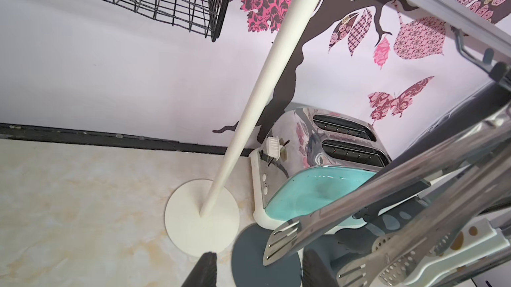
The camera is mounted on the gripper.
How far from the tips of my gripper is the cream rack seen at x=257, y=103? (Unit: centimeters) 15.9
